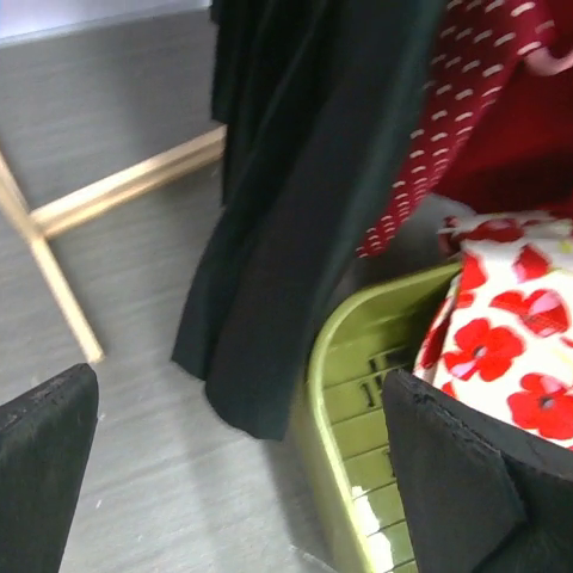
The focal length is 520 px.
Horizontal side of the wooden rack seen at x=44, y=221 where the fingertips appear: right
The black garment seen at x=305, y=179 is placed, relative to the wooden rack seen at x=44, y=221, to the right in this shot.
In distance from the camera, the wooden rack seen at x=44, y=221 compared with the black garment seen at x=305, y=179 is farther.
